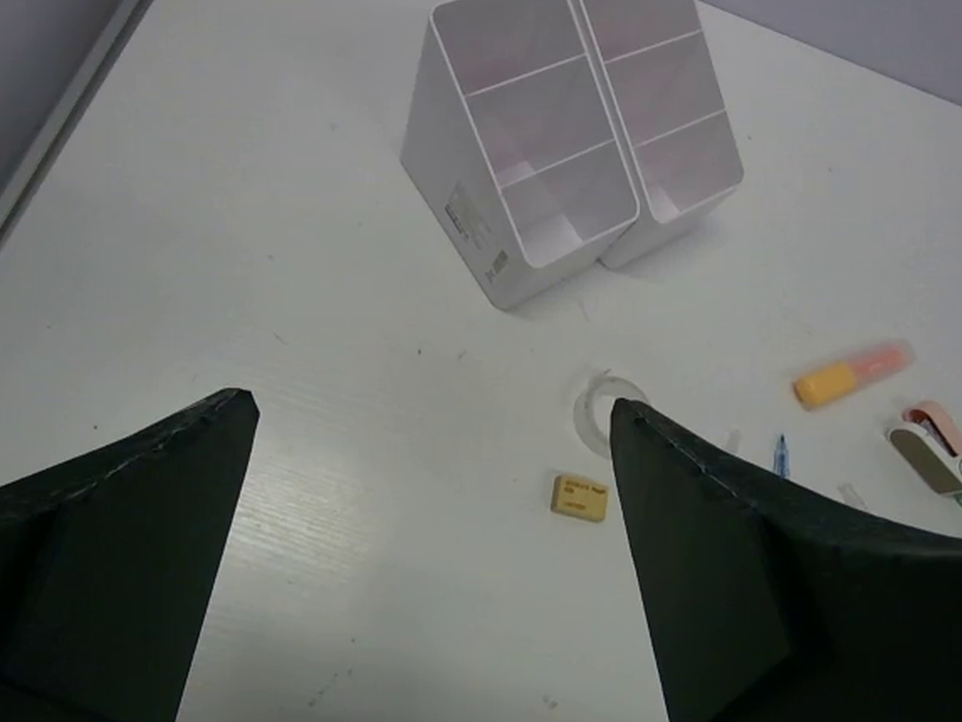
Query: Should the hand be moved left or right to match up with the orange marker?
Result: Right
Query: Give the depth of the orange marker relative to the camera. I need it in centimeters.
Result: Roughly 47.7 centimeters
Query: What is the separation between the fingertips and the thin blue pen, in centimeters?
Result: Roughly 40.2 centimeters
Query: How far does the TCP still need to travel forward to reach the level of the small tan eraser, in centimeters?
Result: Roughly 10.1 centimeters
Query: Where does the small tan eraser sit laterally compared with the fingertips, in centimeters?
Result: Right by 8.3 centimeters
